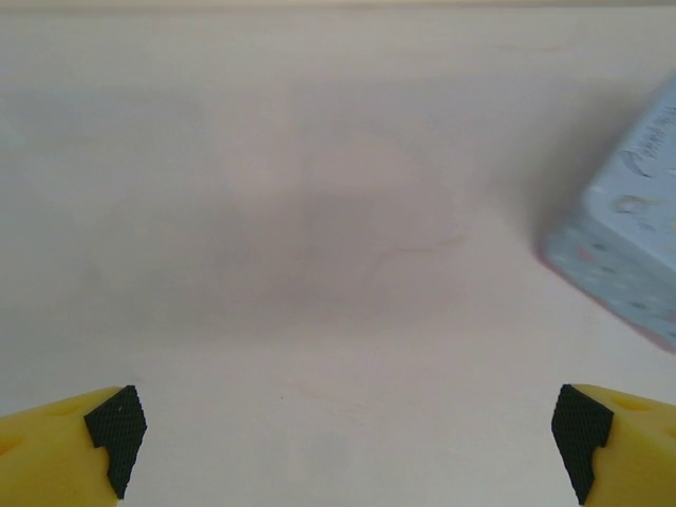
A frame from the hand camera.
Measured against the claw, the pale blue cartoon tin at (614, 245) lies right.
